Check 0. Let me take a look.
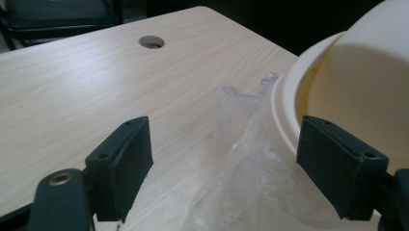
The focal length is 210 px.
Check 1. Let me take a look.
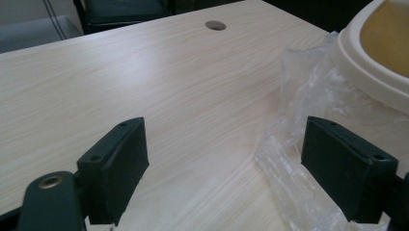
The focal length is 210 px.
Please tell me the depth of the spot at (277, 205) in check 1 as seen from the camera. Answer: Close to 0.222 m.
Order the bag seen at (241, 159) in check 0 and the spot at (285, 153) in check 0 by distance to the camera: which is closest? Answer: The spot at (285, 153) in check 0.
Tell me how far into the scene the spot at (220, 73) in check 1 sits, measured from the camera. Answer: The spot at (220, 73) in check 1 sits about 0.364 m away.
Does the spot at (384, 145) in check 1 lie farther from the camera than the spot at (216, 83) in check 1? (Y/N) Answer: N
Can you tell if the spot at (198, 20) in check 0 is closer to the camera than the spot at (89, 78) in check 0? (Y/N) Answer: N
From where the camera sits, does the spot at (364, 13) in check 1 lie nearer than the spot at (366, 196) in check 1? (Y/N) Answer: N
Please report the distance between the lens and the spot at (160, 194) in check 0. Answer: About 0.222 m.
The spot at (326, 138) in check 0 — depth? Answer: Roughly 0.080 m.
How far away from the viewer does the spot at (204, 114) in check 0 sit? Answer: I'd estimate 0.312 m.
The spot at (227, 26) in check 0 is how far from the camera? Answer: Estimated at 0.527 m.
